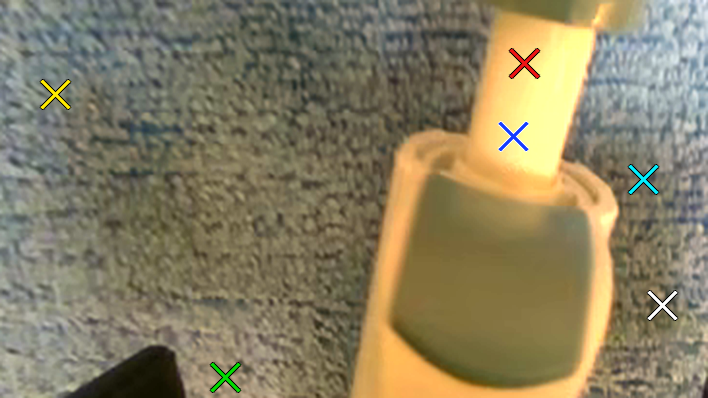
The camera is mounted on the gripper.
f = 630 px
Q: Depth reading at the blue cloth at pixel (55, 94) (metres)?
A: 0.111
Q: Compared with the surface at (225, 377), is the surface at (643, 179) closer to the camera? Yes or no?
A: yes
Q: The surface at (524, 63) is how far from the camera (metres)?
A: 0.076
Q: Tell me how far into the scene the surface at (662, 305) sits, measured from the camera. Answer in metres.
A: 0.108
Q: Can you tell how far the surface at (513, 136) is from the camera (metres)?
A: 0.079
